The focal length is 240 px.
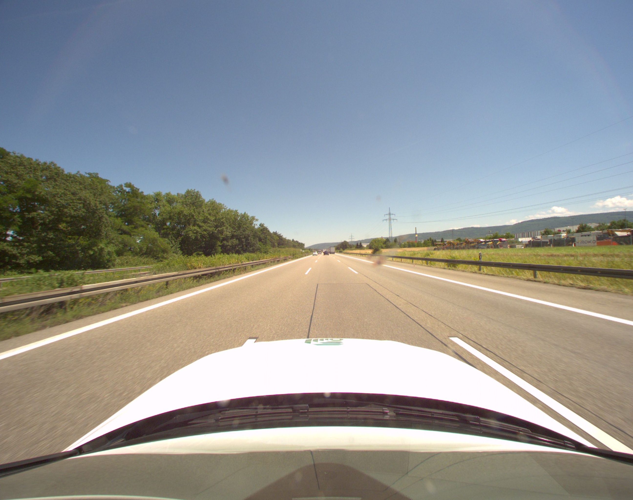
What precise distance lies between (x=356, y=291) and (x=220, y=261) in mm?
9427

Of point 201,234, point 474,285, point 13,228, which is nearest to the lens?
point 474,285

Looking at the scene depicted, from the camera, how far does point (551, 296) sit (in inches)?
290

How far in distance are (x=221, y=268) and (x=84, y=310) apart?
8.71m

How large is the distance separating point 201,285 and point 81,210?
1094 inches

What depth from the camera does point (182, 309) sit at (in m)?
6.41

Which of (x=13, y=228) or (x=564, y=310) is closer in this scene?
(x=564, y=310)

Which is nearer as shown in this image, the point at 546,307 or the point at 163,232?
the point at 546,307

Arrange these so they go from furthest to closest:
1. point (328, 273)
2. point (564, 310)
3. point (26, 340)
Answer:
point (328, 273) → point (564, 310) → point (26, 340)

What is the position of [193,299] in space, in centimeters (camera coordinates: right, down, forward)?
(-408, 161, 756)

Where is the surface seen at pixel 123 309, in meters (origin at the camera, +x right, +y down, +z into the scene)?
(-5.42, 1.66, 6.51)

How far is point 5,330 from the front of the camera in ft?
14.9

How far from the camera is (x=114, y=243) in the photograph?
3414cm

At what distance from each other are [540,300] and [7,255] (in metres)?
43.6

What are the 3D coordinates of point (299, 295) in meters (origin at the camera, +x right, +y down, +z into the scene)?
(-0.75, 1.60, 8.15)

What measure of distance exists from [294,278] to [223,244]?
73.7 metres

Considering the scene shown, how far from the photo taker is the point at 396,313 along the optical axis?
5.77m

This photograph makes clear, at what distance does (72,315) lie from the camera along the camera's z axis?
5615 mm

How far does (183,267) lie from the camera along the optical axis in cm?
1235

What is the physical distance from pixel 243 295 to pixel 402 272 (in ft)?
36.7

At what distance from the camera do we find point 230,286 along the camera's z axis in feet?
34.6

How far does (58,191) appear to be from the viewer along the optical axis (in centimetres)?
2602

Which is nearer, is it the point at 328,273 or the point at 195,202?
the point at 328,273
